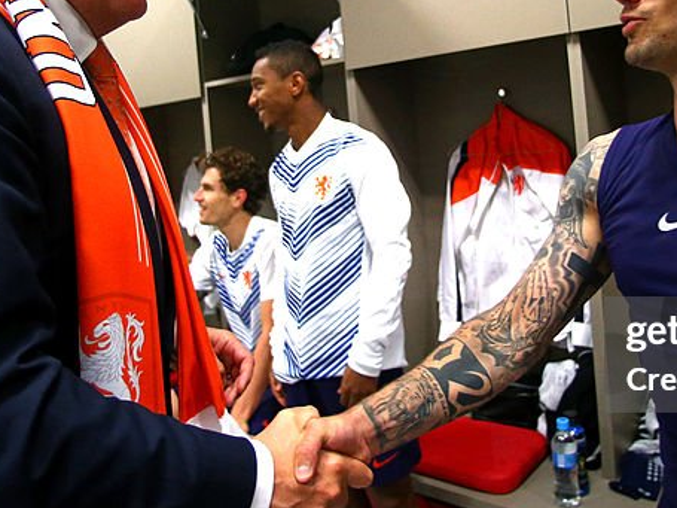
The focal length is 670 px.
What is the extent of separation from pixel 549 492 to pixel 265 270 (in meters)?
1.20

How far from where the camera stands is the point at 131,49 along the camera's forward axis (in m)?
3.36

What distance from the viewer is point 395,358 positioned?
6.52ft

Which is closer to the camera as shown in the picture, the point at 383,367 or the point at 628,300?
the point at 628,300

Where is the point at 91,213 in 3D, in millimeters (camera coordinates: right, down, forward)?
(-260, -48, 787)

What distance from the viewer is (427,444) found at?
92.5 inches

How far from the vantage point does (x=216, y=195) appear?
8.33 ft

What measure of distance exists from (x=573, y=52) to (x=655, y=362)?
1.11 metres

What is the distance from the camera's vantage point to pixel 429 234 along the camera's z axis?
277 centimetres

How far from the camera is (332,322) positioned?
2016mm

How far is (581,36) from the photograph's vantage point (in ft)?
5.95

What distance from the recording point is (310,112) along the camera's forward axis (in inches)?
86.5

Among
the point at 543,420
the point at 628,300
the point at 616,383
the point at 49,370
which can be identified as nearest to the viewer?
the point at 49,370

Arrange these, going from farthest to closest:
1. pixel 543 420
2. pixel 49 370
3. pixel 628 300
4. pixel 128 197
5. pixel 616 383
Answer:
pixel 543 420 > pixel 616 383 > pixel 628 300 > pixel 128 197 > pixel 49 370

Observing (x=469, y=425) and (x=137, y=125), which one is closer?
(x=137, y=125)

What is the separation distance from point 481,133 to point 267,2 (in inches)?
53.5

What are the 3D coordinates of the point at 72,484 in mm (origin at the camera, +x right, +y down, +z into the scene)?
(-226, 200, 668)

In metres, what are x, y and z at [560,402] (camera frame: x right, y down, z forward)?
(0.75, 0.49, 2.18)

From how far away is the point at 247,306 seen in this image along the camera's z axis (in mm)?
2548

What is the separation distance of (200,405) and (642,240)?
2.27 ft

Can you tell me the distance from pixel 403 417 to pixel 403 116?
169cm

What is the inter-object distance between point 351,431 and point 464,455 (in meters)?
1.23

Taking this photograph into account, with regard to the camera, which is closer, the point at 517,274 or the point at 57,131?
the point at 57,131
